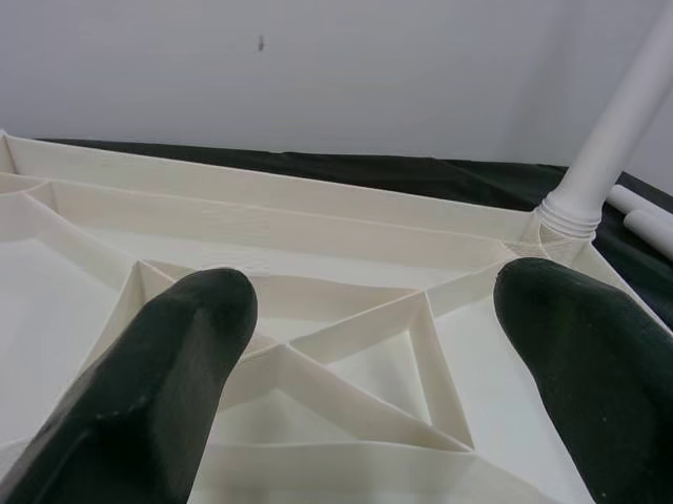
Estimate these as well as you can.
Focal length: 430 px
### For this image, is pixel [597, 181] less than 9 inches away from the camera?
no

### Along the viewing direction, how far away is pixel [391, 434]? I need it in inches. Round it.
7 inches

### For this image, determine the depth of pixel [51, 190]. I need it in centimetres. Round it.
25 centimetres

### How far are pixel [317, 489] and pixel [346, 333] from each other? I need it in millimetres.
69 millimetres

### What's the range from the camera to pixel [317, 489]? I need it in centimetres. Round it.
16 centimetres

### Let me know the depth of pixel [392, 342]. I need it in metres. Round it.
0.22 metres

